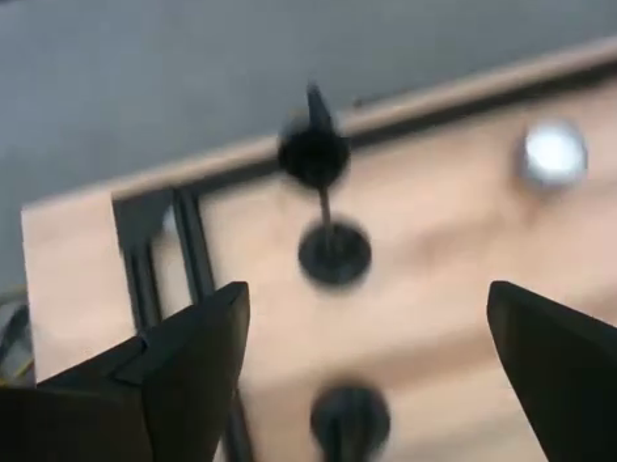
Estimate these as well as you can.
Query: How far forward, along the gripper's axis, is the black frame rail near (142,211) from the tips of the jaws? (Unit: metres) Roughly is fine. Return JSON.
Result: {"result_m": 0.29}
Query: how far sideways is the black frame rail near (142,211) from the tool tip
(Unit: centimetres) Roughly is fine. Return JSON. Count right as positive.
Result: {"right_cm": -19}
